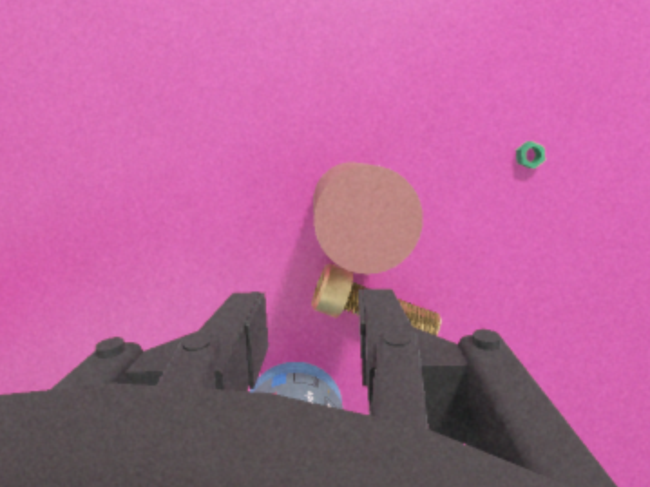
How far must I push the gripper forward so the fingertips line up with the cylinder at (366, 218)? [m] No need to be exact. 0.10
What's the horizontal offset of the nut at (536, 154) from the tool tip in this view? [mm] 136 to the right
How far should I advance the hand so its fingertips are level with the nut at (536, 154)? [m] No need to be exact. 0.20
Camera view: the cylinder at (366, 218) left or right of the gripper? right
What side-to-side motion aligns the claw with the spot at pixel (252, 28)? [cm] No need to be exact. 5 to the left
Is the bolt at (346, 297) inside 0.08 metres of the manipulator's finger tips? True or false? False
